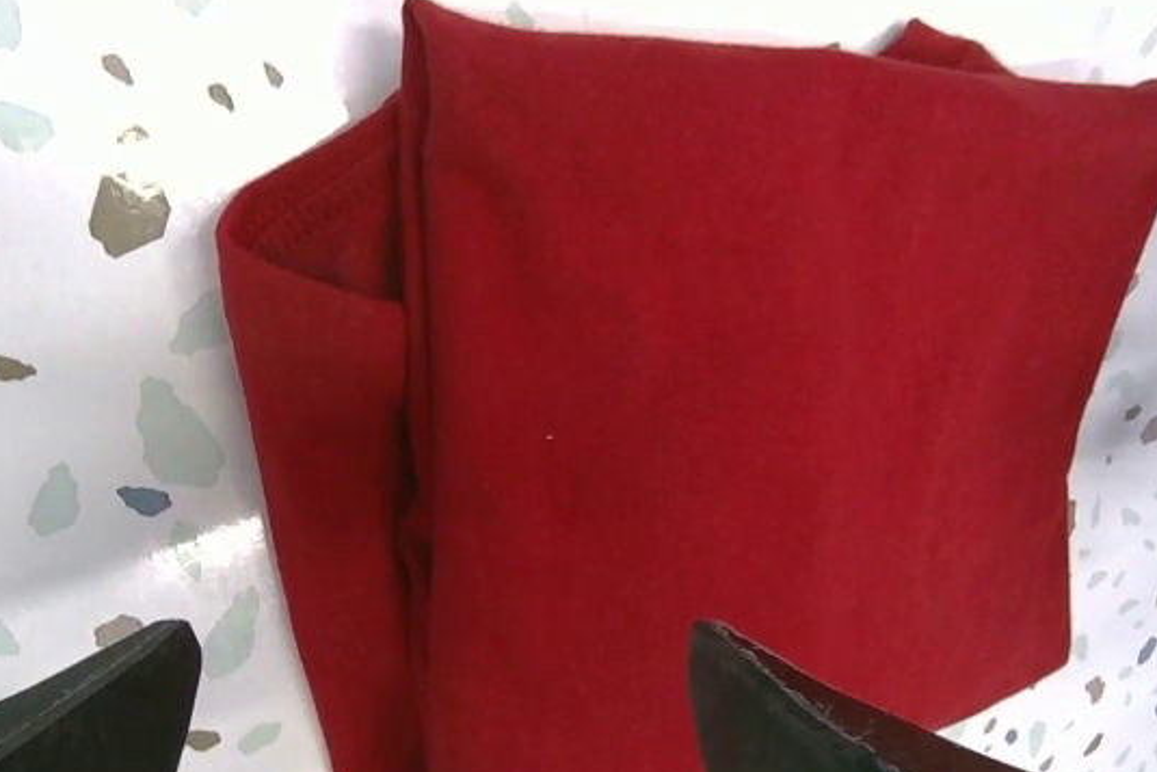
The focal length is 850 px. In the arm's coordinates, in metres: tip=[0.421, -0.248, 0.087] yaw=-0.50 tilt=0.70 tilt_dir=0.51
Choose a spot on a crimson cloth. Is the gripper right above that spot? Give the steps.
Crimson cloth: at (632, 338)
Where the gripper would land: (353, 549)
Gap right in the picture ≈ 0.060 m
Gap up in the picture ≈ 0.048 m
Picture right, in the arm's axes = (cos(yaw), sin(yaw)) = (cos(-0.50), sin(-0.50)) = (0.878, -0.479)
Picture up, in the arm's axes = (-sin(yaw), cos(yaw)) = (0.479, 0.878)
Move = gap right · picture right + gap up · picture up = 0.060 · (0.878, -0.479) + 0.048 · (0.479, 0.878) = (0.076, 0.013) m
Target = tip + move = (0.421, -0.248) + (0.076, 0.013) = (0.497, -0.235) m
Distance to move = √(0.076² + 0.013²) = 0.077 m
Lined up (within 0.02 m)? 0.077 ≥ 0.02, so no
